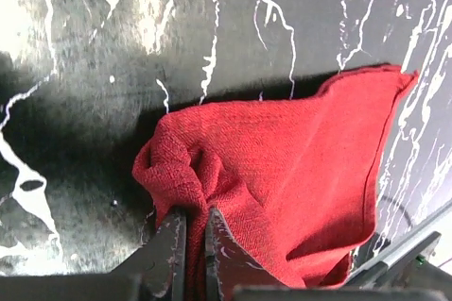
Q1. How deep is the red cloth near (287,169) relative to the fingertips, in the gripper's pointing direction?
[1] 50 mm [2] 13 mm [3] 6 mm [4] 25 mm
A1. [1] 50 mm

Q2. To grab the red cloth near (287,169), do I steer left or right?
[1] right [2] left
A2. [1] right

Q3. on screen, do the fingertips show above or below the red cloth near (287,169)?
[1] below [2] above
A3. [1] below

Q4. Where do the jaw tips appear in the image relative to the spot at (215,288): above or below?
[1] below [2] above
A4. [2] above

